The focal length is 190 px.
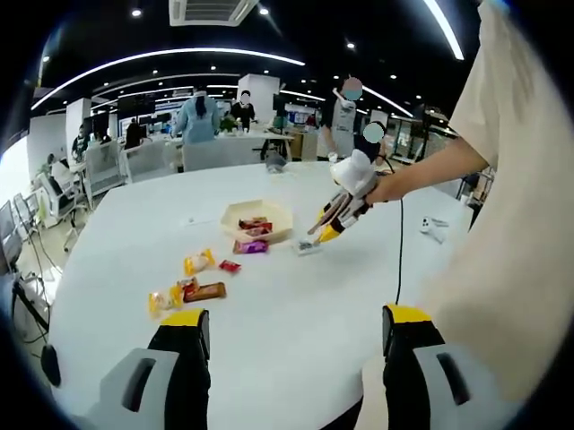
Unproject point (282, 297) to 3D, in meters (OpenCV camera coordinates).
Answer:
(-0.019, 0.145, 0.338)

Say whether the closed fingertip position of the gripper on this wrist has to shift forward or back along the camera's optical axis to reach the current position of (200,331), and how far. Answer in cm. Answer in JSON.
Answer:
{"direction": "back", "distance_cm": 5.1}

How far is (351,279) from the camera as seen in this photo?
395 mm

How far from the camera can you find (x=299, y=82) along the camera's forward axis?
16.137ft

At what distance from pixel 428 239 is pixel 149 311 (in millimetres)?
842

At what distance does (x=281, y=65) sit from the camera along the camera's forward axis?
156.08 inches

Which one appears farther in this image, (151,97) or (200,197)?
(151,97)

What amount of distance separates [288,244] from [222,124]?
10.036 ft

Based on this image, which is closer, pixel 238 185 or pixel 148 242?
pixel 148 242

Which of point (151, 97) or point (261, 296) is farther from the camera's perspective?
point (151, 97)

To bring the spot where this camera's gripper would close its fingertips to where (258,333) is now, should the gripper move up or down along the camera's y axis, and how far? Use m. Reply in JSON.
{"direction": "down", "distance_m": 0.132}

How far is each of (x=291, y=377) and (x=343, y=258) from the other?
1.022 feet

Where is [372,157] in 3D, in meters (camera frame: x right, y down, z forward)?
(0.150, -0.118, 0.317)

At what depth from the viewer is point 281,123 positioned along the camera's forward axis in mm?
3675

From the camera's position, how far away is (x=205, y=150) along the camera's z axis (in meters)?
1.071

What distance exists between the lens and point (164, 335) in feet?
0.206

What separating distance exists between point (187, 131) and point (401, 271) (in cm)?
224.9

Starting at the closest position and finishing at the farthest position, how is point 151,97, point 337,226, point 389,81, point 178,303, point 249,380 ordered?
point 249,380 < point 178,303 < point 337,226 < point 151,97 < point 389,81

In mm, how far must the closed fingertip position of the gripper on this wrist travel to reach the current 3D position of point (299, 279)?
268

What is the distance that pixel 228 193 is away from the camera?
2.423 ft

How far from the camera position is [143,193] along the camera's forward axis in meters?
0.671

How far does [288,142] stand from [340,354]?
3.792m

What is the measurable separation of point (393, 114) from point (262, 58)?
4433 mm

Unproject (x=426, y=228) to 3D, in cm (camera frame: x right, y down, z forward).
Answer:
(52.1, 3.1, 60.5)

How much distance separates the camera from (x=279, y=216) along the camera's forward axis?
585 millimetres

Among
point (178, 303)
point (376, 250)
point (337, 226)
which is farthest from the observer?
point (376, 250)

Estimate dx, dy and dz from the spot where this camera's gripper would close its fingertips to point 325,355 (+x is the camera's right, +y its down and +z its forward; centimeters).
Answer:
(5.4, 15.9, 11.6)
